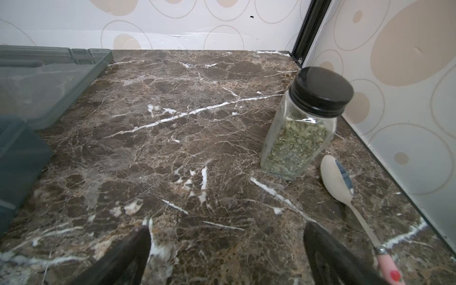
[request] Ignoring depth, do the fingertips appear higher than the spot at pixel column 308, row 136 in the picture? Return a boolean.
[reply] false
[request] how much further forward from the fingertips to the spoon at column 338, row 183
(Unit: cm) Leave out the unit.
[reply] 7.8
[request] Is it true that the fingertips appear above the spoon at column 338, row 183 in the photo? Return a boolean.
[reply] false
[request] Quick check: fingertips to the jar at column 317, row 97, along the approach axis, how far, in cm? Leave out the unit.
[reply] 4.7
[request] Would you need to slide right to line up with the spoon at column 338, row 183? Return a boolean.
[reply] true
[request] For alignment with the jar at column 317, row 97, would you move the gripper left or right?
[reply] right
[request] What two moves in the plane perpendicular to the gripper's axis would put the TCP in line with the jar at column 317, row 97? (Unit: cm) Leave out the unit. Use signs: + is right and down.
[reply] 6.2, -6.3
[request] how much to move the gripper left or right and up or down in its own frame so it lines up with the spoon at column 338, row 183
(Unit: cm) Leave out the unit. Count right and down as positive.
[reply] 12.5, 3.3
